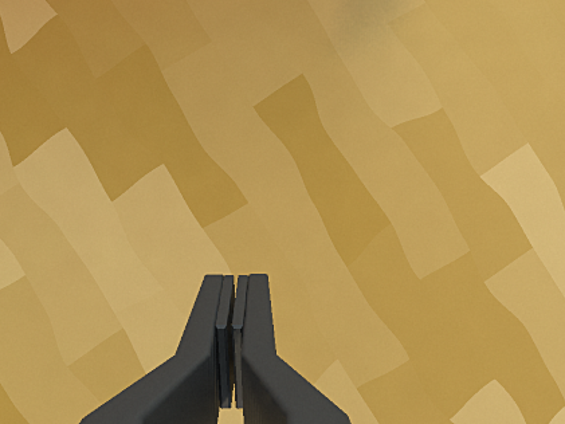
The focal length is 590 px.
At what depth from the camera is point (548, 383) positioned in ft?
0.613

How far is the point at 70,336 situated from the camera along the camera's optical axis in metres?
0.178

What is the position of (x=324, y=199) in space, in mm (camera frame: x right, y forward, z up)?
(13, 187, 4)

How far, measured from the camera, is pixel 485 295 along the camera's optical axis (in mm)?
188

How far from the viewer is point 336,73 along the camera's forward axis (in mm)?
190

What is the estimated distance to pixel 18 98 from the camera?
18.3 centimetres

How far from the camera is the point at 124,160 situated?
0.601 ft

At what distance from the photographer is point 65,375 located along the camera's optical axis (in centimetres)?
17.7

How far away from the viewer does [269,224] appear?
18.5 centimetres

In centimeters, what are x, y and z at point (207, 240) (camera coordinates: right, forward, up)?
(-2.3, 18.3, -0.9)

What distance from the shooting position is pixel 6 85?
18.3 cm

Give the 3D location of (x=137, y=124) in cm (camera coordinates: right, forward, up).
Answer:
(-4.5, 18.4, 2.7)

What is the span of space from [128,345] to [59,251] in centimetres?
3.5
